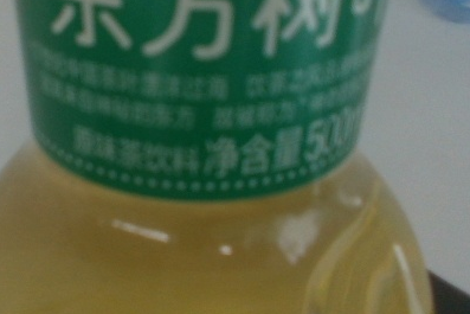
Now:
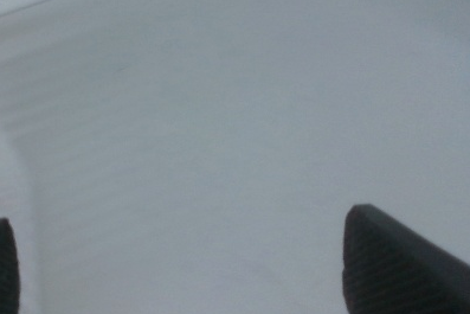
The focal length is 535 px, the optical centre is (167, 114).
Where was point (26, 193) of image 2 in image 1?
out of view
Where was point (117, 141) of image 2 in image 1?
out of view
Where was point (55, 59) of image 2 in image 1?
out of view
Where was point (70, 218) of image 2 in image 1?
out of view
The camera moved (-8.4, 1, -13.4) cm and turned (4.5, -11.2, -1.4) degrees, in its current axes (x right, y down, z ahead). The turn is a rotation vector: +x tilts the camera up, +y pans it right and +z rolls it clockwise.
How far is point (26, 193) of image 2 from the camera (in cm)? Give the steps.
In image 1: out of view, so can't triangulate
Depth ≈ 46.9 cm
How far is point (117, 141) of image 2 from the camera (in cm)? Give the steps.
In image 1: out of view, so can't triangulate
Depth ≈ 50.2 cm
